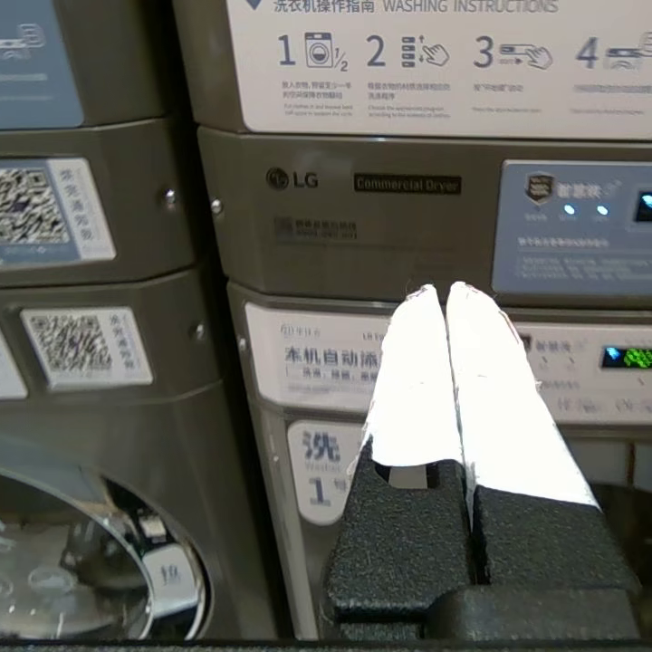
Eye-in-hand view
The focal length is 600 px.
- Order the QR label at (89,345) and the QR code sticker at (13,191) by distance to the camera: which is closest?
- The QR code sticker
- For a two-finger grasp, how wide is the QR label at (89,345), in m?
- About 0.097 m
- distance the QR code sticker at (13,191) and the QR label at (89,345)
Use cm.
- About 15.0 cm
